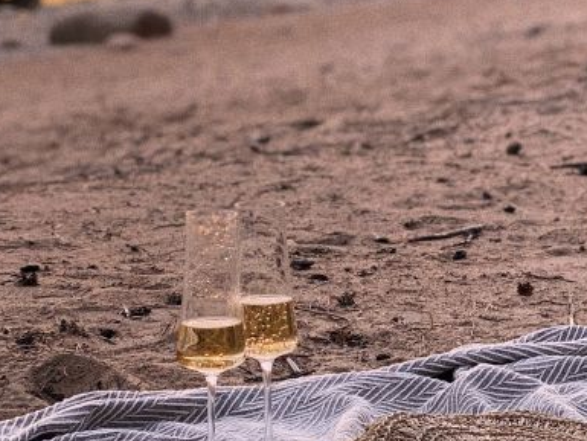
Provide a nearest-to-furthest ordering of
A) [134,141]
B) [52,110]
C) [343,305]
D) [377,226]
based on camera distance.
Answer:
1. [343,305]
2. [377,226]
3. [134,141]
4. [52,110]

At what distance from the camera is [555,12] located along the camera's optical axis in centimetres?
1946

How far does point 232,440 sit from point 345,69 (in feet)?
35.8

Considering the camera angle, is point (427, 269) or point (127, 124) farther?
point (127, 124)

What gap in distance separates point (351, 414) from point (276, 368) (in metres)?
0.95

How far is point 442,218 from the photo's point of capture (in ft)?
26.4

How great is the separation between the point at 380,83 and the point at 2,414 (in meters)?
8.52

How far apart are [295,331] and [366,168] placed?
5.23m

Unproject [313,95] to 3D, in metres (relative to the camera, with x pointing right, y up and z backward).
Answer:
(0.17, 1.08, -13.60)

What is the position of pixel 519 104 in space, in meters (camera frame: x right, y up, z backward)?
(1.61, 0.83, -11.17)

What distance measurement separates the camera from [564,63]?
12891 mm

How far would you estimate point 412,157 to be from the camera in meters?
9.69

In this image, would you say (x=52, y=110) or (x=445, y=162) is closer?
(x=445, y=162)

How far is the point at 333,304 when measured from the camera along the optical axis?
6.77 metres

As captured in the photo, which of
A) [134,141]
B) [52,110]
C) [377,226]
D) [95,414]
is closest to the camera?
[95,414]

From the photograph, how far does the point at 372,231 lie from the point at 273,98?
233 inches

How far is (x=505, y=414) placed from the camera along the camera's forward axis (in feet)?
15.9

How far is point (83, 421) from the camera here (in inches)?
209

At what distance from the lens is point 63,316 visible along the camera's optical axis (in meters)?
6.77

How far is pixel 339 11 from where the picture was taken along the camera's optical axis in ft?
84.3

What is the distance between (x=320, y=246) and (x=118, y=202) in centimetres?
175

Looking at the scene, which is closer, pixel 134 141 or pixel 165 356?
pixel 165 356

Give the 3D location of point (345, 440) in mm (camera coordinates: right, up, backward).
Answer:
(161, -682, -4897)
